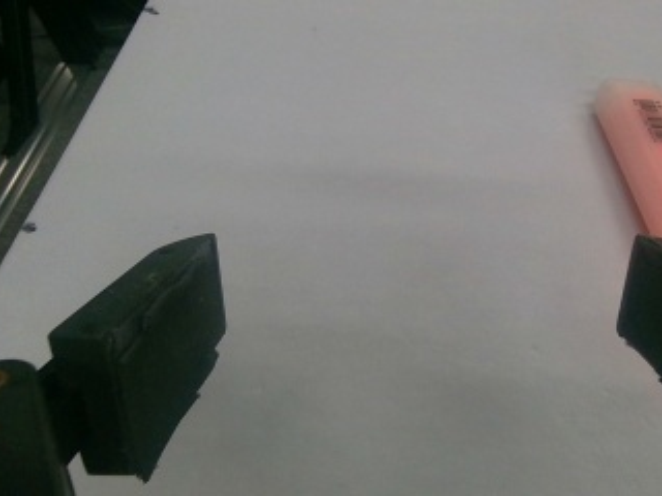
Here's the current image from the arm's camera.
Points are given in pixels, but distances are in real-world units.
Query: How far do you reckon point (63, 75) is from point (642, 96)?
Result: roughly 1.392 metres
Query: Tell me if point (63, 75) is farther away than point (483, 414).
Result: yep
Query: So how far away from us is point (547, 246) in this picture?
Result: 0.142 metres or so.
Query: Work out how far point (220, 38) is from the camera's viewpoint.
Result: Approximately 0.206 metres.
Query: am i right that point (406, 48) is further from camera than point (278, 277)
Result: yep
